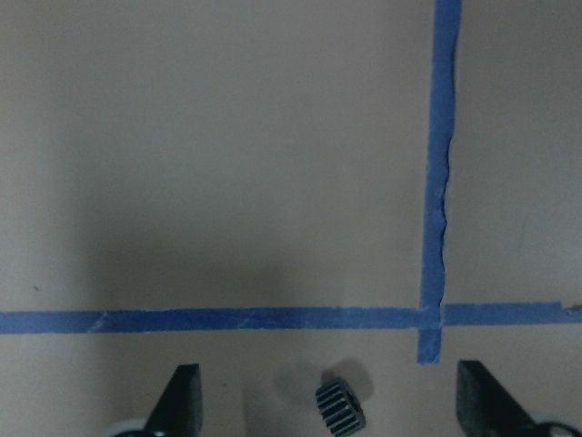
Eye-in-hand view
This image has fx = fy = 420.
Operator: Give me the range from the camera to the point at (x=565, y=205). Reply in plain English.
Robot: In camera coordinates, the point at (x=565, y=205) has a depth of 6.7 inches.
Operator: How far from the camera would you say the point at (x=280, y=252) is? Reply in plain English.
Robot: The depth of the point at (x=280, y=252) is 6.8 inches.
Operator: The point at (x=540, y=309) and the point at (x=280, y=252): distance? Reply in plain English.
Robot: The real-world distance between the point at (x=540, y=309) and the point at (x=280, y=252) is approximately 4.4 inches.
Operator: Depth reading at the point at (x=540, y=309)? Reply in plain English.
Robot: The distance from the camera to the point at (x=540, y=309) is 7.0 inches.
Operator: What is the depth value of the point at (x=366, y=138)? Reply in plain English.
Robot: The point at (x=366, y=138) is at a depth of 6.5 inches.
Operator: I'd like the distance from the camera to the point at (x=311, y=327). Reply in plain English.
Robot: The z-distance from the camera to the point at (x=311, y=327) is 7.0 inches.
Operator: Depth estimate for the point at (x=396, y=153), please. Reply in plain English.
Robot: The estimated depth of the point at (x=396, y=153) from the camera is 6.5 inches.
